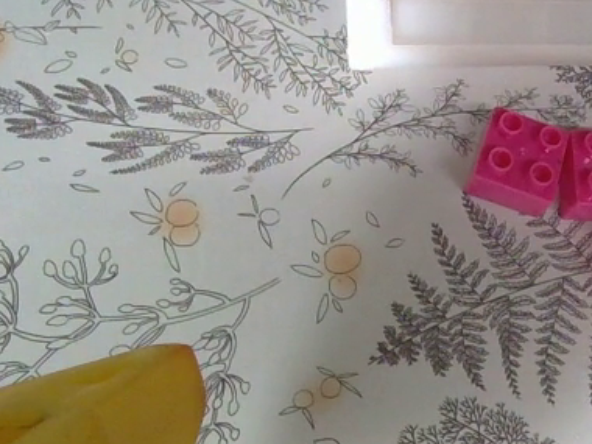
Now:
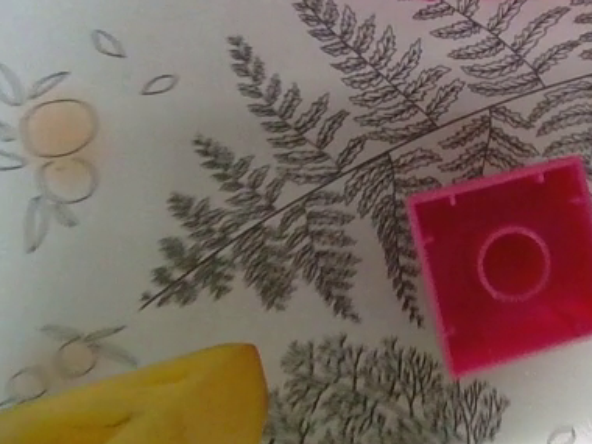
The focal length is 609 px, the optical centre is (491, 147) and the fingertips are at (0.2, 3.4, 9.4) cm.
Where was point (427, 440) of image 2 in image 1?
out of view
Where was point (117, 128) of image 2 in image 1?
[370, 263]
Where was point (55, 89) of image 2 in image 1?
[343, 238]
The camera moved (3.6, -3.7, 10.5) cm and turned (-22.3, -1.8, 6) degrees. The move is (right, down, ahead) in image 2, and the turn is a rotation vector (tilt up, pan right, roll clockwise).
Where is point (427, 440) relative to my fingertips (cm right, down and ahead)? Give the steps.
Match in image 1: out of view, so can't triangulate
Depth by eye ≈ 12.3 cm
Right of the camera = (x - centre x) × depth / focal length = (427 - 491) × 12.3 / 609 = -1.3 cm
Down from the camera = (y - centre y) × depth / focal length = (440 - 147) × 12.3 / 609 = 5.9 cm
From the fingertips = (right, down, depth) - fingertips = (-1.3, 5.9, 12.3) - (0.2, 3.4, 9.4) = (-1.5, 2.5, 2.9) cm
If I closed now, would that point be between the fingertips? no
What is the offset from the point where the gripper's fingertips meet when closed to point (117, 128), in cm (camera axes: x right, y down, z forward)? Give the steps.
Match in image 1: (370, 263)
Lens distortion: small
With the camera's turn undone = (370, 263) rotated by (22.3, 1.8, -6) degrees = (390, 34)
Parallax in x = 390 - 117 = 273 px
Pixels from centre = 390 - 491 = -101 px
Depth = (focal length × move right - pixels from centre × move ahead) / parallax = (609 × 3.6 - (-101) × 10.5) / 273 = (2192.4 - (-1060.5)) / 273 = 3252.9 / 273 = 11.9 cm
Right of the camera = (x - centre x) × depth / focal length = (117 - 491) × 11.9 / 609 = -7.3 cm
Down from the camera = (y - centre y) × depth / focal length = (128 - 147) × 11.9 / 609 = -0.4 cm
From the fingertips = (right, down, depth) - fingertips = (-7.3, -0.4, 11.9) - (0.2, 3.4, 9.4) = (-7.5, -3.8, 2.5) cm
If I closed now, would that point be between the fingertips? no
